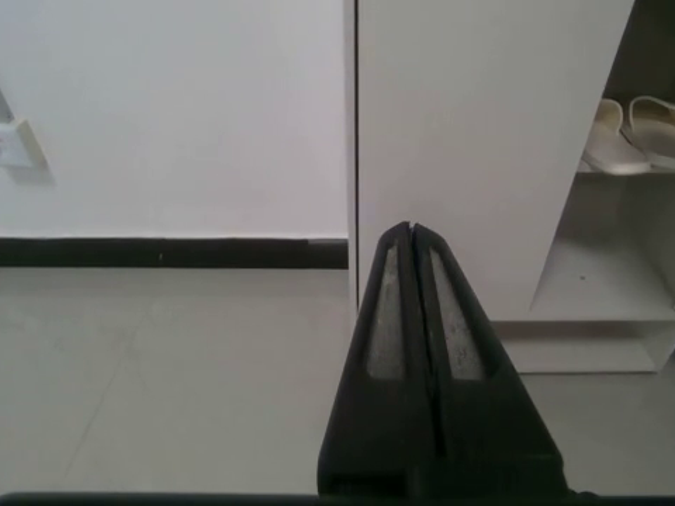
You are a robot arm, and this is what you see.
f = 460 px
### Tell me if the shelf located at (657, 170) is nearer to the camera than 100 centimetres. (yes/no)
yes

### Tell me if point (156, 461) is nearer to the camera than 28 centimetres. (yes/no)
no

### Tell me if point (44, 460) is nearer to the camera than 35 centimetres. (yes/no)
no

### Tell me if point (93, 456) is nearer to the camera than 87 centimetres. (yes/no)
yes

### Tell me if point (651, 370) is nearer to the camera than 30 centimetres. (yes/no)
no

